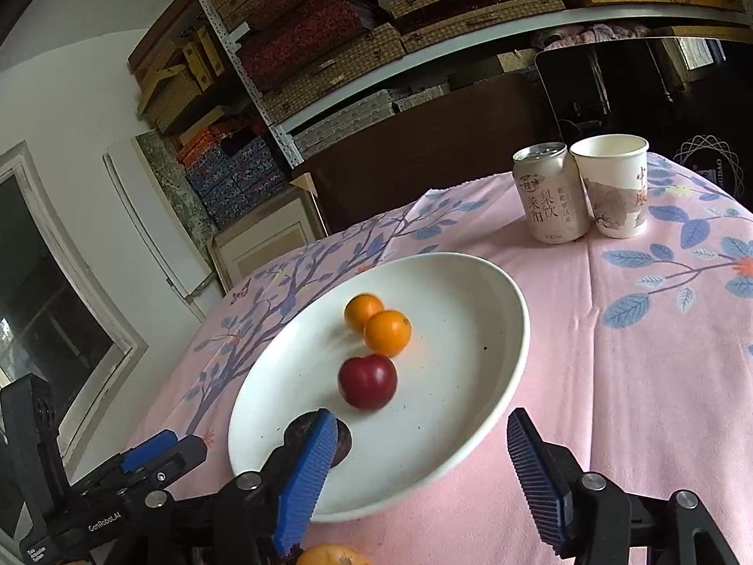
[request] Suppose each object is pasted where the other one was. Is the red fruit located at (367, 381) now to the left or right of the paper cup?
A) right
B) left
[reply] A) right
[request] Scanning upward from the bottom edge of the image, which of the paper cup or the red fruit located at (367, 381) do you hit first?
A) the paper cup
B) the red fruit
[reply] B) the red fruit
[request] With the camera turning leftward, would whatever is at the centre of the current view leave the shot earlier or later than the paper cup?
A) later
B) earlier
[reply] A) later
